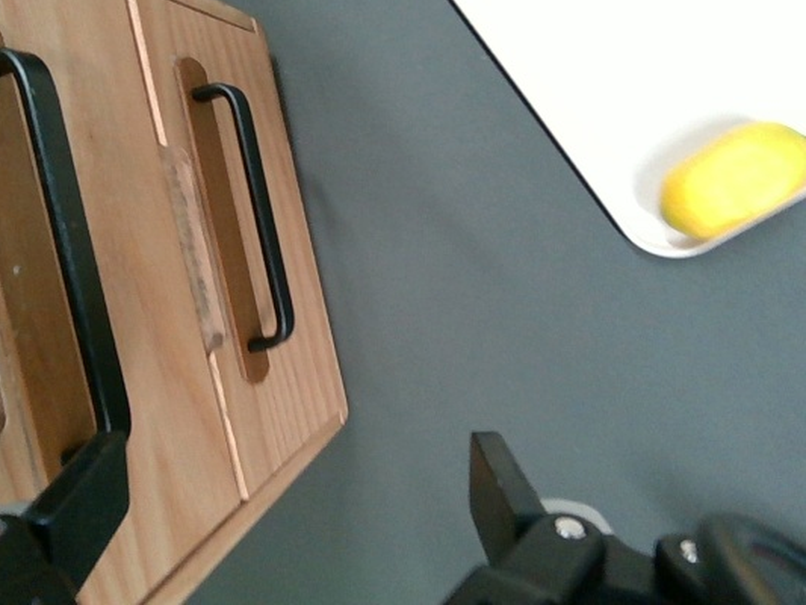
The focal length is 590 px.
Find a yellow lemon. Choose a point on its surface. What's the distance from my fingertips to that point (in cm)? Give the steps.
Where the fingertips would meet: at (292, 443), depth ≈ 15.5 cm
Yellow lemon: at (750, 170), depth ≈ 32.7 cm
Forward = object depth − fingertip depth = 32.7 − 15.5 = 17.2 cm
Right of the fingertips ≈ 24.9 cm
Down from the fingertips ≈ -9.5 cm
Total distance = √(forward² + right² + down²) = √(17.2² + 24.9² + (-9.5)²) = 31.7 cm
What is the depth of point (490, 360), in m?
0.447
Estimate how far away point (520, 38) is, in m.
0.404
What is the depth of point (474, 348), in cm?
45.1
